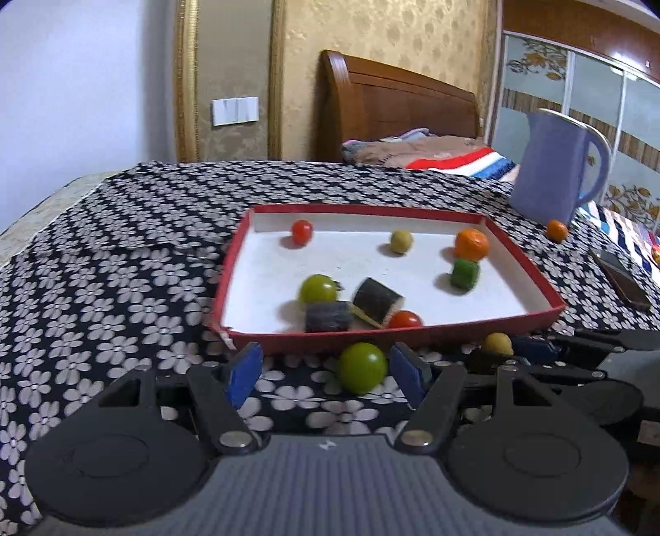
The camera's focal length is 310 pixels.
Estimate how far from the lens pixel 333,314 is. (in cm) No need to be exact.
Around 22 centimeters.
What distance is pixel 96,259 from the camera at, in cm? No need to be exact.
Around 31 centimeters.
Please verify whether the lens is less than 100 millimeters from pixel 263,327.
Nope.
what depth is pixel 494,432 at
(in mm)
Around 55 millimeters.
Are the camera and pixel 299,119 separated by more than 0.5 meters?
Yep.
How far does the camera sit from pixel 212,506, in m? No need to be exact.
Around 0.04 meters.
